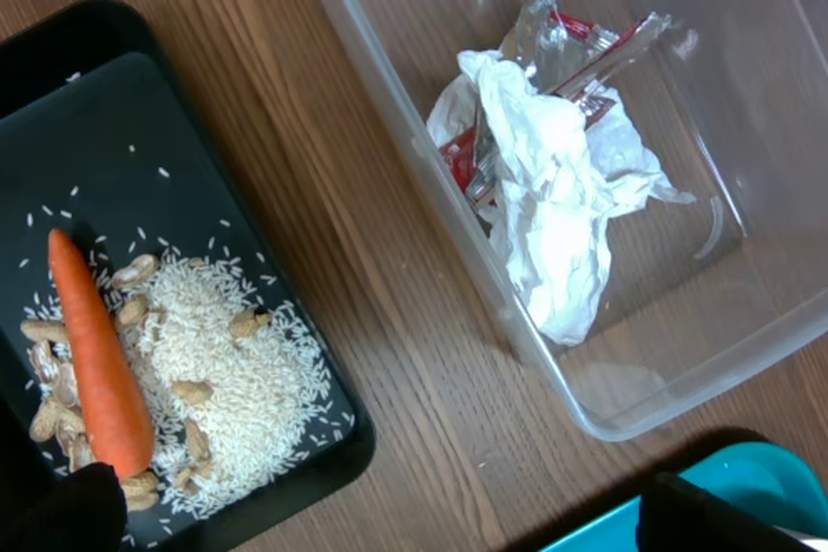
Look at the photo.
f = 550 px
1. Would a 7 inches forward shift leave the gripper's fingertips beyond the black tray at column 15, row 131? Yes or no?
No.
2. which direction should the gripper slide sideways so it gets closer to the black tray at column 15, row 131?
left
